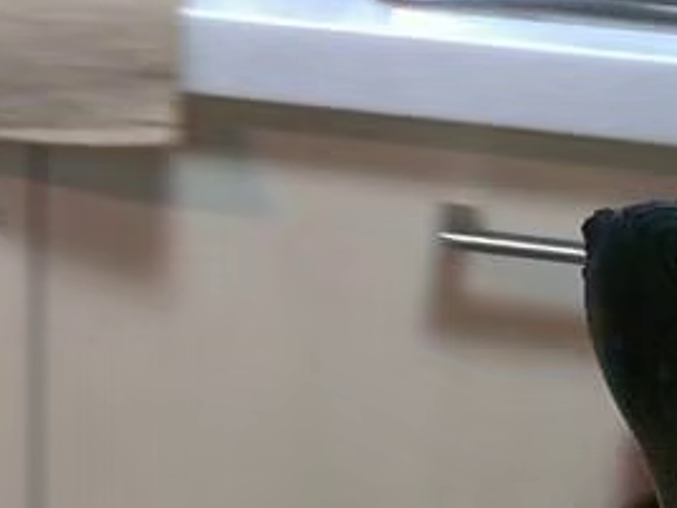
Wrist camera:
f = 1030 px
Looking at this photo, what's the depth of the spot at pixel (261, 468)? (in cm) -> 52.1 centimeters, roughly.
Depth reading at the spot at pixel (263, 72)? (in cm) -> About 41.1 centimeters.
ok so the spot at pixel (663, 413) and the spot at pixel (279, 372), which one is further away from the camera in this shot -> The spot at pixel (279, 372), I'd say.
